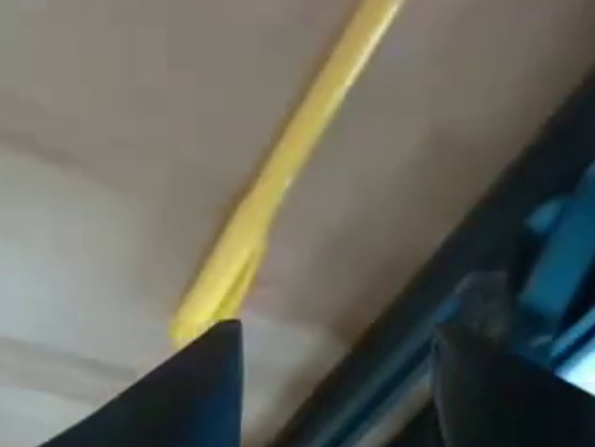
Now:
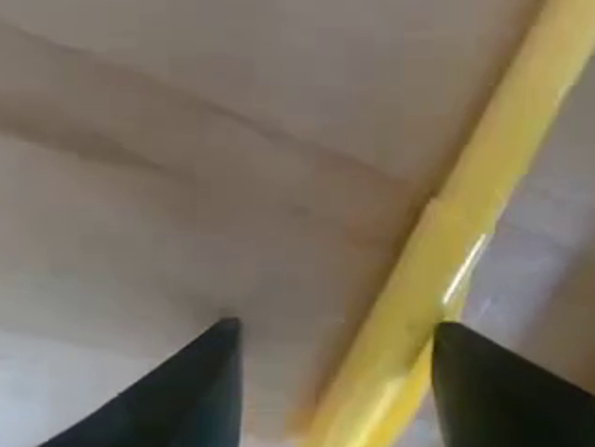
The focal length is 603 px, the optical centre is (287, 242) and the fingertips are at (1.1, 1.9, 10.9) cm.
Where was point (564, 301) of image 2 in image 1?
[329, 258]
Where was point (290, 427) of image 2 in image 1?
[169, 313]
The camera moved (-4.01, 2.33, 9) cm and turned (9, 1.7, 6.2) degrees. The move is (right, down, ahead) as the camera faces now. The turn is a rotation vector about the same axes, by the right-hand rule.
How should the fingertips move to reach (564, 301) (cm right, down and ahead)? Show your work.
Match in image 1: (329, 258)
Lens distortion: small
Without the rotation = (329, 258) rotated by (-9, -1.7, -6.2) degrees = (318, 350)
Disparity in x = 318 − 564 = -246 px
Pixels from centre = 318 − 287 = 31 px
Depth = (focal length × move right − pixels from centre × move ahead) / disparity = (603 × (-4.01) − 31 × 9) / (-246) = (-2418.03 − 279) / (-246) = -2697.03 / (-246) = 11.0 cm
Right of the camera = (x − centre x) × depth / focal length = (564 − 287) × 11.0 / 603 = 5.1 cm
Down from the camera = (y − centre y) × depth / focal length = (301 − 242) × 11.0 / 603 = 1.1 cm
From the fingertips = (right, down, depth) − fingertips = (5.1, 1.1, 11.0) − (1.1, 1.9, 10.9) = (4.0, -0.8, 0.1) cm
Would the fingertips close on that exact spot? maybe
